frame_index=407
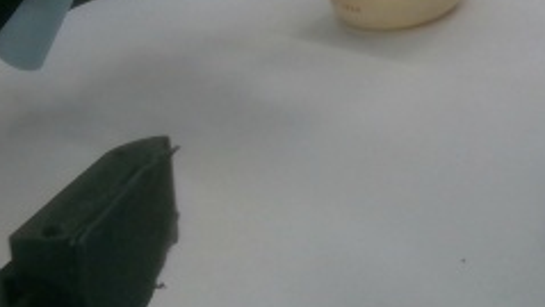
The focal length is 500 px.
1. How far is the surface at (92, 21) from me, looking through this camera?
53.2 cm
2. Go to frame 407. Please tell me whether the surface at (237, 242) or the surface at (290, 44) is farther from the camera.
the surface at (290, 44)
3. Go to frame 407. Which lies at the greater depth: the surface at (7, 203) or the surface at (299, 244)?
the surface at (7, 203)
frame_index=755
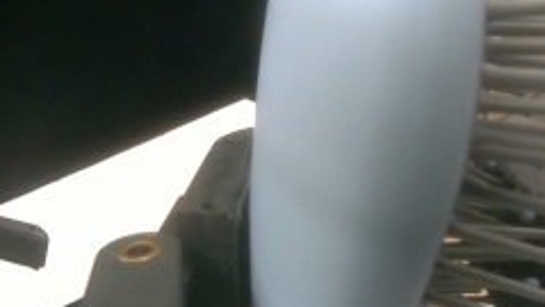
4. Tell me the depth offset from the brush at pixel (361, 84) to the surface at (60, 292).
34.5 cm
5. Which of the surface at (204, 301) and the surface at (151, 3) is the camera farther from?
the surface at (151, 3)
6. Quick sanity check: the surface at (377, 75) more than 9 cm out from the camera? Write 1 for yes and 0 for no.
0
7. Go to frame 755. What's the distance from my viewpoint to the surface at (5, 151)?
121.8 cm
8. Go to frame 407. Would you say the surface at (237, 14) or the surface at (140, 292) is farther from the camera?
the surface at (237, 14)
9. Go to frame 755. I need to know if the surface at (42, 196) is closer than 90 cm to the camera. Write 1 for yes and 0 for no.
1
